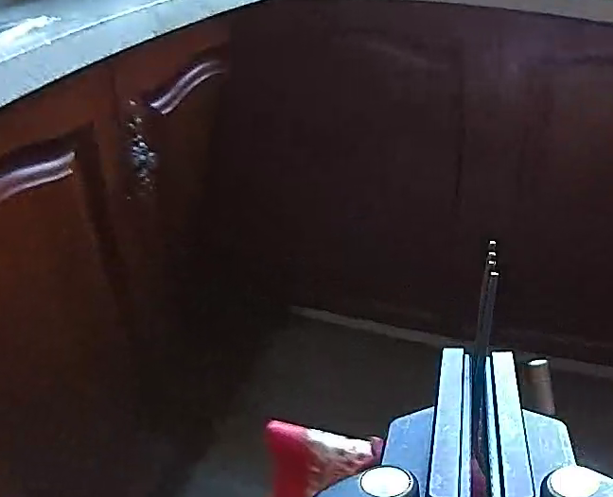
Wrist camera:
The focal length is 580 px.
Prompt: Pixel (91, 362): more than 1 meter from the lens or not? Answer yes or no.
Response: no

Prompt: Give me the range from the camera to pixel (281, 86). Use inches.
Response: 41.5 inches

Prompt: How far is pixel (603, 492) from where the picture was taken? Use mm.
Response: 70 millimeters

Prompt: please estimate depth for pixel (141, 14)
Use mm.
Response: 681 millimeters

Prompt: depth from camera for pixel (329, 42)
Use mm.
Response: 964 millimeters

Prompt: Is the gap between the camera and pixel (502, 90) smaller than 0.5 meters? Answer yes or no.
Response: no

